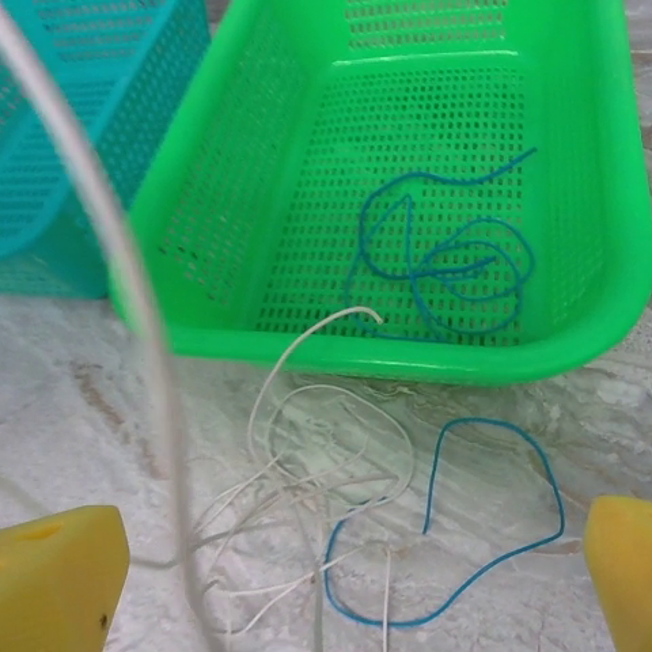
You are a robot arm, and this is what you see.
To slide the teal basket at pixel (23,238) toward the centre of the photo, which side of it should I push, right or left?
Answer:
left
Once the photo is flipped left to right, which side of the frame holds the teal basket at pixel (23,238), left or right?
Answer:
right
